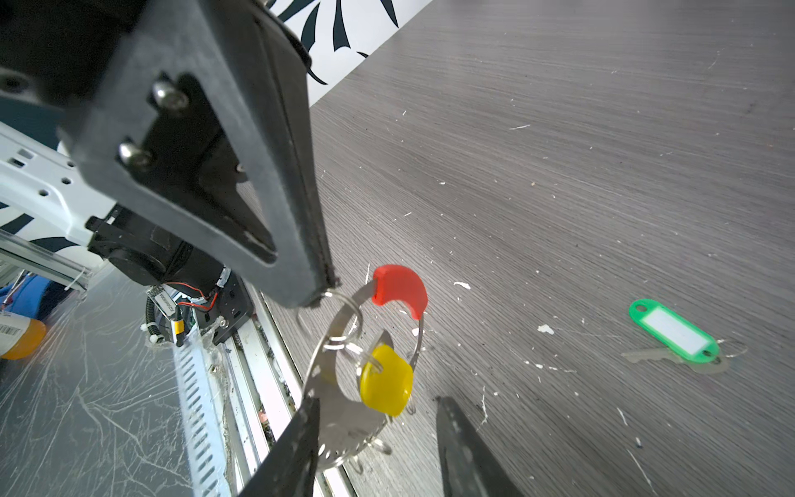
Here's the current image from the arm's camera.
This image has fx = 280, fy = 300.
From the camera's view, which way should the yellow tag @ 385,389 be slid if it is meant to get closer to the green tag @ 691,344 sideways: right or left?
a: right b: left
a
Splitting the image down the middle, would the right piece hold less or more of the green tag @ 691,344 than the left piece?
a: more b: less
a
